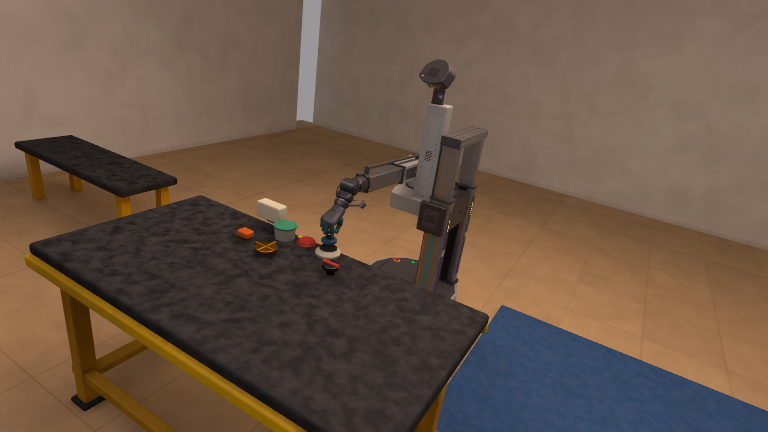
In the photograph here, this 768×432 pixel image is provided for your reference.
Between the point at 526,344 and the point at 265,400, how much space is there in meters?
2.04

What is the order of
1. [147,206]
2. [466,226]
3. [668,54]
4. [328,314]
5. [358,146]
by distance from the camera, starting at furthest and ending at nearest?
[358,146]
[668,54]
[147,206]
[466,226]
[328,314]

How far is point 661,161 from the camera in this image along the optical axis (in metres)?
5.30

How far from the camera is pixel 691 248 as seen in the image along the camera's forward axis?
4773 millimetres

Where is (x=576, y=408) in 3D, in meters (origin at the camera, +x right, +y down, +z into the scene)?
(1.011, 1.011, 2.405)

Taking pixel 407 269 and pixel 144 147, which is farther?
pixel 144 147

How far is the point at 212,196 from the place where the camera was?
4355 millimetres

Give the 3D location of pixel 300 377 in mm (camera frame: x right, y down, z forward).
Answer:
(-237, 458, 1297)

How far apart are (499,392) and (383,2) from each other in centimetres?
570.2

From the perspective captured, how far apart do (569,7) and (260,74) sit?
3998mm

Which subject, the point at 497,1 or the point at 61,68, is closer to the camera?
the point at 61,68

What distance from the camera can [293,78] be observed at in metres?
6.86

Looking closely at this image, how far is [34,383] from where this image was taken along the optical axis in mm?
2107

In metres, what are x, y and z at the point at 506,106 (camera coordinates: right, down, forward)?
(1.611, -1.440, 6.020)

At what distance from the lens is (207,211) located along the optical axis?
2.22m

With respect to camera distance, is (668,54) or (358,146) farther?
(358,146)

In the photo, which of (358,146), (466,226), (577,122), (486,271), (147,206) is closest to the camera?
(466,226)

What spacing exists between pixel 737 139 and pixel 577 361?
3765 mm

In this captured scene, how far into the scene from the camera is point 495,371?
8.487 ft

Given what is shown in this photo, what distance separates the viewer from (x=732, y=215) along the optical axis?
16.727 ft

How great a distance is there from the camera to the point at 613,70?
17.372 feet

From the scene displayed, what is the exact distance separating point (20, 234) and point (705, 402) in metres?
4.56

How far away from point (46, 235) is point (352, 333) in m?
2.96
